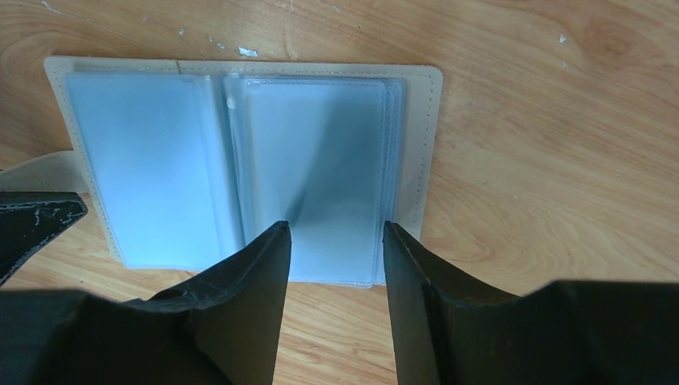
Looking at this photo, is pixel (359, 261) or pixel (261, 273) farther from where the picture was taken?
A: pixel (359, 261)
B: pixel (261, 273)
A
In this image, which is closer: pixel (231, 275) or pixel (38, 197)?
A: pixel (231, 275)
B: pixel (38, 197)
A
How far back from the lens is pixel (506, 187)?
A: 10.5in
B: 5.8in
B
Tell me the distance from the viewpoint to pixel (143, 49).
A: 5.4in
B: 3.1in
A
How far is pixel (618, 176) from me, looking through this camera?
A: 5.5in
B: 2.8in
A
